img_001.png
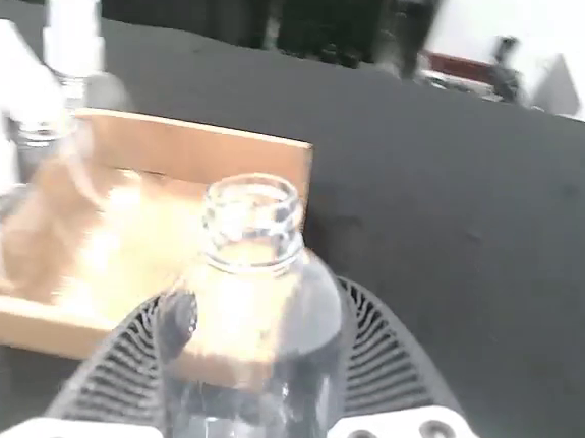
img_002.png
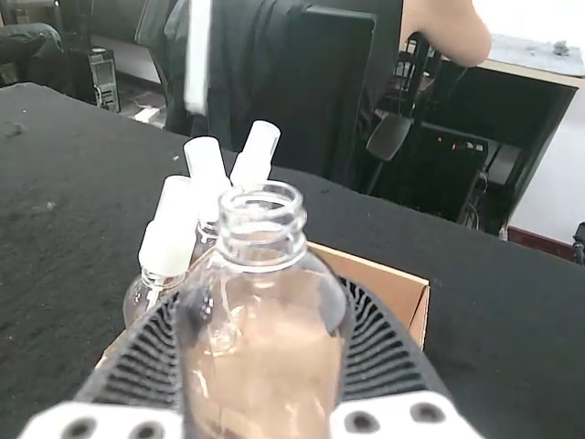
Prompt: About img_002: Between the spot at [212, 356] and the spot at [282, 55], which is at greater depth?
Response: the spot at [282, 55]

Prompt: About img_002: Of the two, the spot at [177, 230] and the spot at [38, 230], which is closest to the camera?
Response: the spot at [177, 230]

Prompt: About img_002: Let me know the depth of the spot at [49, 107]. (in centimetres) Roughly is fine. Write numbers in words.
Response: sixty-six centimetres

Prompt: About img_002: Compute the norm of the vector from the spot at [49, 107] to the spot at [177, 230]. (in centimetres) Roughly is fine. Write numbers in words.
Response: fifty-nine centimetres

